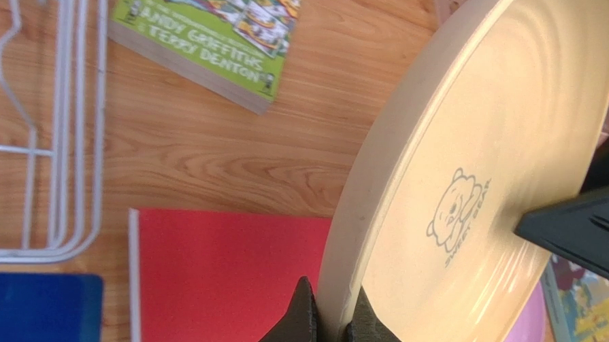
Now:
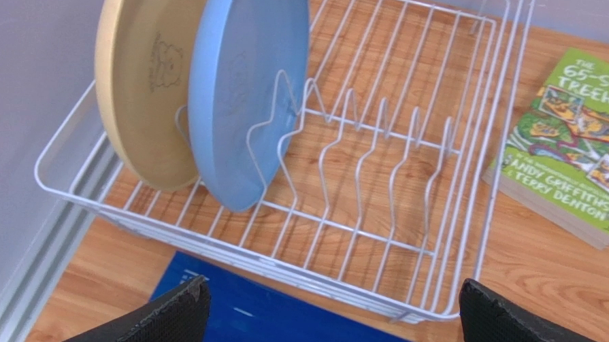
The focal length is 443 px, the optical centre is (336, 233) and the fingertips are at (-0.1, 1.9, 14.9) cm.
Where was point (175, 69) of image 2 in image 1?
out of view
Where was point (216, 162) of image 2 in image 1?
out of view
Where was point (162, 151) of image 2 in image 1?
out of view
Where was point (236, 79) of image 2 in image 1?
out of view
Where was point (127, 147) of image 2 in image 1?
out of view
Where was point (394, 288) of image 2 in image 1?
[5, 209]
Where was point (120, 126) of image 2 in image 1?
out of view
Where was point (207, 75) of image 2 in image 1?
out of view
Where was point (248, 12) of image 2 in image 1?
out of view
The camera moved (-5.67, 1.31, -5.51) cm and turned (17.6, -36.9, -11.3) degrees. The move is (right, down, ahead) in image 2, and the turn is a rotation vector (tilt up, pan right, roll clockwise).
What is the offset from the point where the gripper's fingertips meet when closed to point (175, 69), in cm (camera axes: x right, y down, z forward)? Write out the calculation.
Same point in image 1: out of view, so can't triangulate
Depth ≈ 33.5 cm
Right of the camera ≈ -12.3 cm
Down from the camera ≈ -12.5 cm
From the fingertips = (right, down, depth) − fingertips = (-12.3, -12.5, 33.5) − (-0.1, 1.9, 14.9) = (-12.2, -14.4, 18.6) cm
If I closed now, would that point be between the fingertips? no
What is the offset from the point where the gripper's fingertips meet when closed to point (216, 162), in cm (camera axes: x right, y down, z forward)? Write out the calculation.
Same point in image 1: out of view, so can't triangulate
Depth ≈ 29.3 cm
Right of the camera = (x − centre x) × depth ÷ focal length = (216 − 336) × 29.3 ÷ 443 = -7.9 cm
Down from the camera = (y − centre y) × depth ÷ focal length = (162 − 233) × 29.3 ÷ 443 = -4.7 cm
From the fingertips = (right, down, depth) − fingertips = (-7.9, -4.7, 29.3) − (-0.1, 1.9, 14.9) = (-7.8, -6.6, 14.4) cm
If I closed now, would that point be between the fingertips? no
